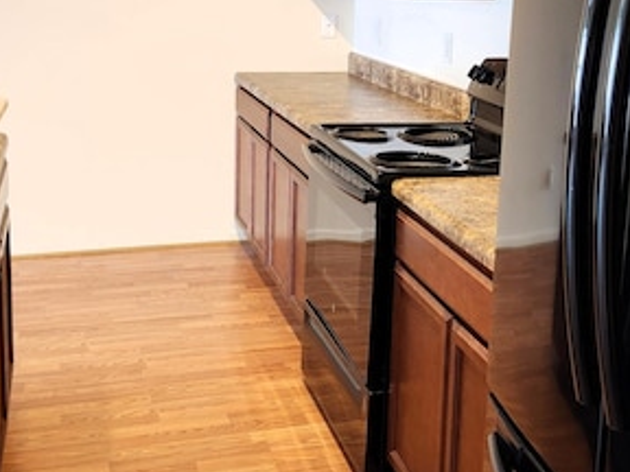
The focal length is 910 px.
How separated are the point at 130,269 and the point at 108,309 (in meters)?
0.50

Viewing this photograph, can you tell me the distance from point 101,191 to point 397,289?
8.54 feet

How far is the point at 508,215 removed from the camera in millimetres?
1412

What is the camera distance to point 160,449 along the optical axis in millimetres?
2839

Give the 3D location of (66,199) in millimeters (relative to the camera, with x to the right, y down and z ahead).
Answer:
(-1232, -187, 4544)

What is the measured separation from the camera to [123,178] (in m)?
4.59

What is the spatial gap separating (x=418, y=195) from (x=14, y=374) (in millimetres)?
1866

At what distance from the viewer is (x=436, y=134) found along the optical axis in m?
3.00

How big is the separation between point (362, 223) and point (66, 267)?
241cm

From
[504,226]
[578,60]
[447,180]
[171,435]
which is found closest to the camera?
[578,60]

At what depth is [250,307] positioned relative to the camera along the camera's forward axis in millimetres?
3999

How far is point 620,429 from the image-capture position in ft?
3.52

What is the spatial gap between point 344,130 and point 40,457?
1361mm

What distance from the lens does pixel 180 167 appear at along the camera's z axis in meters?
4.65

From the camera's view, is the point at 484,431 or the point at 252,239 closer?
the point at 484,431

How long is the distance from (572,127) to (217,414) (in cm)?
223

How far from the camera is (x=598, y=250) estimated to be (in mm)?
1014

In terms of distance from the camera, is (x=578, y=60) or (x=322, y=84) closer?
(x=578, y=60)

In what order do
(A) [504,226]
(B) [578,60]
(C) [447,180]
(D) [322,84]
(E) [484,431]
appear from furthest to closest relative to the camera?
(D) [322,84], (C) [447,180], (E) [484,431], (A) [504,226], (B) [578,60]

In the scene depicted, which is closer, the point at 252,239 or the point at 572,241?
the point at 572,241

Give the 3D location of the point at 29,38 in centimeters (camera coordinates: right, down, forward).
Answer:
(-135, -94, 426)

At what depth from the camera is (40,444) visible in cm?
286

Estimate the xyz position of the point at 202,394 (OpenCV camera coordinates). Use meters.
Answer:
(-0.38, 0.53, 3.19)
